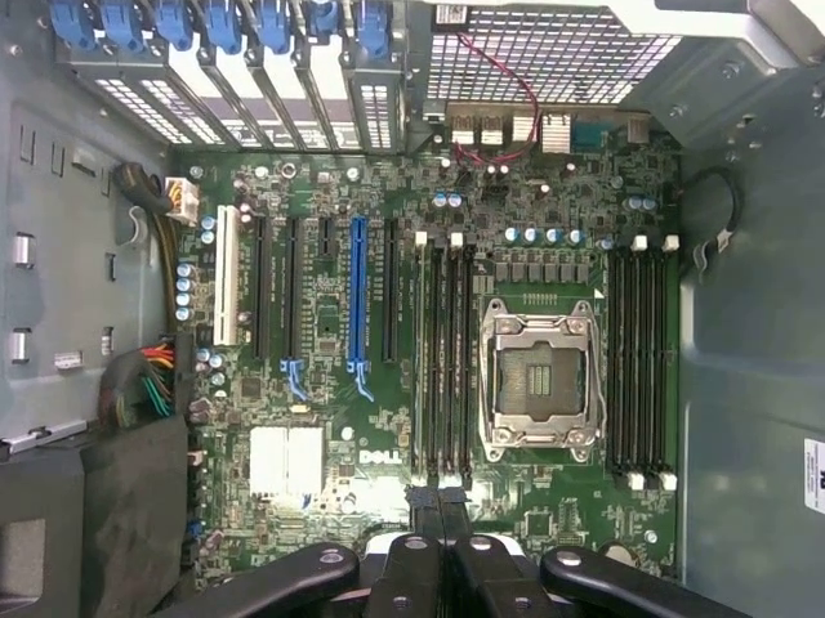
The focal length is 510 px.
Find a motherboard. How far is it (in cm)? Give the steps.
Location: (431, 321)
Edges: (197, 361), (674, 352)
Size in pixels = √((674 - 197)² + (361 - 352)²) = 477 px
Actual size ≈ 30.6 cm
Depth = focal length · actual size / size in pixels = 510 · 30.6 / 477 = 32.7 cm
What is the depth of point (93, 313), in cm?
25.2
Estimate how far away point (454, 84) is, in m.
0.274
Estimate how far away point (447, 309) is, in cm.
32.6
